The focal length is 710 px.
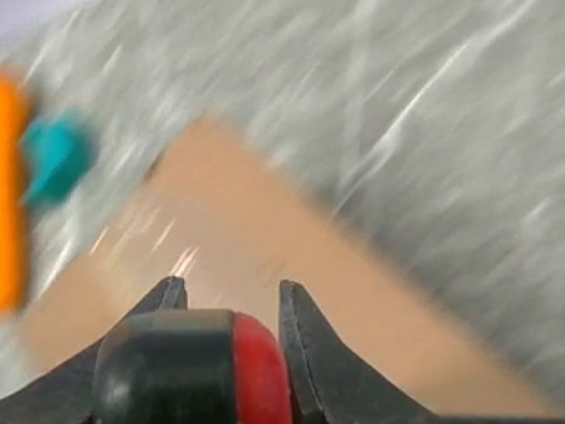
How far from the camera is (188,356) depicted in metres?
0.08

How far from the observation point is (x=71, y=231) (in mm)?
552

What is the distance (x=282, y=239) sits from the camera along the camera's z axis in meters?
0.32

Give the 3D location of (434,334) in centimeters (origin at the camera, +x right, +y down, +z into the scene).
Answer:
(5.7, 4.6, 26.8)

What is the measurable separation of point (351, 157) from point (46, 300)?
20.3 centimetres

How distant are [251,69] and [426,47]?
0.444 ft

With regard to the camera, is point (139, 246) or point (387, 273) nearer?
point (387, 273)

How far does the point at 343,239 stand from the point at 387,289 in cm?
3.2

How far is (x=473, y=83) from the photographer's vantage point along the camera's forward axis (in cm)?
43.1

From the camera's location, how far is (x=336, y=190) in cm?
44.7

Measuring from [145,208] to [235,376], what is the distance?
302 mm

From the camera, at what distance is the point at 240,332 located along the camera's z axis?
0.262 ft

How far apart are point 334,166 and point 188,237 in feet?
0.46

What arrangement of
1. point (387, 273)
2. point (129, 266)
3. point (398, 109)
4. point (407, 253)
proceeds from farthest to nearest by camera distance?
point (398, 109), point (407, 253), point (129, 266), point (387, 273)

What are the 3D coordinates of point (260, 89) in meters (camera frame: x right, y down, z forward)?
(-0.016, -0.089, 0.517)

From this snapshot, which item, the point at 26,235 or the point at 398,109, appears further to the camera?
the point at 26,235

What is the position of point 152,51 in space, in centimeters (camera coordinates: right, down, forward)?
(-11.1, -13.6, 59.9)

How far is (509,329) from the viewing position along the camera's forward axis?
1.181 ft

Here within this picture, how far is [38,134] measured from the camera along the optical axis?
0.58 meters

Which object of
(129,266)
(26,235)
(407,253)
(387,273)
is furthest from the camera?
(26,235)

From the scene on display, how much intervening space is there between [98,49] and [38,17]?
0.12m

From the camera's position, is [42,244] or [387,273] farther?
[42,244]

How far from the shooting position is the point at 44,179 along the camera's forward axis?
558 mm
